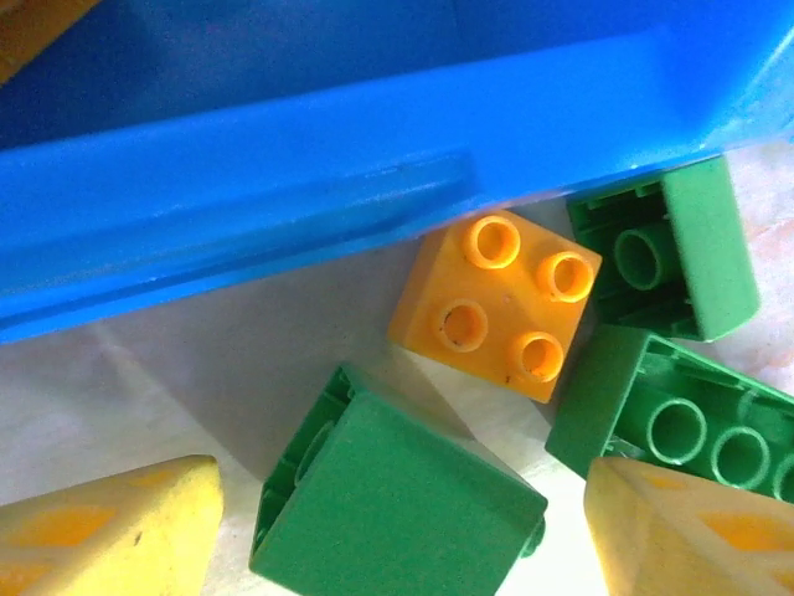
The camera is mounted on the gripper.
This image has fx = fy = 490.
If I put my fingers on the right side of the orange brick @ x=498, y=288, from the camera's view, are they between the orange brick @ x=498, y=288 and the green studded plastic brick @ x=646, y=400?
Yes.
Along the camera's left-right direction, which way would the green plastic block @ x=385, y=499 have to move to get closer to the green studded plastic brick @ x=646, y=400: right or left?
Right.
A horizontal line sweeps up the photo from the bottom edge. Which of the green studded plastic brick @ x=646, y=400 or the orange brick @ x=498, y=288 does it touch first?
The green studded plastic brick.
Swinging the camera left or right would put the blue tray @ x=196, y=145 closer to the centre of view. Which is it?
Left.
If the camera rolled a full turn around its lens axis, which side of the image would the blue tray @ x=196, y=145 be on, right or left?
Left.
